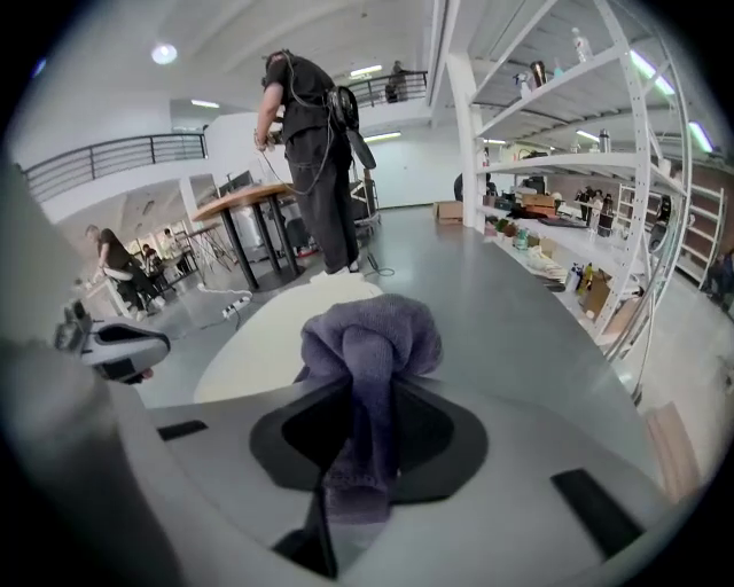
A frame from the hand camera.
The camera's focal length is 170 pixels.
depth of pixel (226, 272): 7.4ft
depth of pixel (372, 281): 3.9ft
depth of pixel (353, 251): 4.0ft
depth of pixel (303, 178): 2.7ft
depth of pixel (246, 222): 6.6ft
depth of pixel (377, 135): 13.0ft
